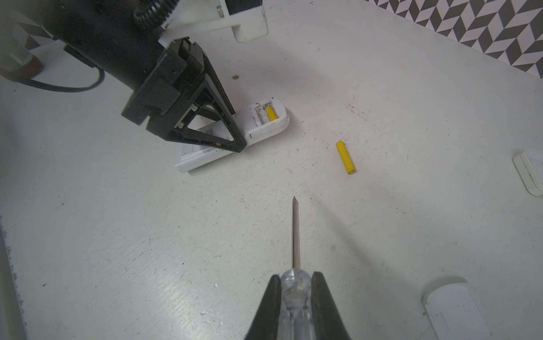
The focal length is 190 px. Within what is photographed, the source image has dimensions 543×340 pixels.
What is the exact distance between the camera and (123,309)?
0.569 ft

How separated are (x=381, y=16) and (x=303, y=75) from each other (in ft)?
0.894

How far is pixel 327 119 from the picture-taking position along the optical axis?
10.94 inches

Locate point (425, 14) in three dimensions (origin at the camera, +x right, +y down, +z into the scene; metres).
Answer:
(0.281, -0.325, 0.395)

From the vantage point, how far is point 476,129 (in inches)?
10.57

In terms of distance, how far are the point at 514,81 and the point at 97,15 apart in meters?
0.543

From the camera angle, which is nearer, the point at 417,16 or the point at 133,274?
the point at 133,274

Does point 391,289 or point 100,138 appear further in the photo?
point 100,138

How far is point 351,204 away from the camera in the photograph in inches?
8.53

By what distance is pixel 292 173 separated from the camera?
23.5 centimetres

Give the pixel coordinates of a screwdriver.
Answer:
[295, 235]

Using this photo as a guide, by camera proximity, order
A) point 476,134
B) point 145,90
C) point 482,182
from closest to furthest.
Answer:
point 145,90 → point 482,182 → point 476,134

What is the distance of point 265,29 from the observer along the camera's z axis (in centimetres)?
17.6

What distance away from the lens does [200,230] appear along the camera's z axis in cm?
20.5

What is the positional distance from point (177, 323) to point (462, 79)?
1.668ft

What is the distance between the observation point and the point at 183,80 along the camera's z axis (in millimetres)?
154

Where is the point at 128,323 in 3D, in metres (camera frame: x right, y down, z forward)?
(-0.146, 0.121, 0.168)

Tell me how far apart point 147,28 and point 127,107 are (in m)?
0.056
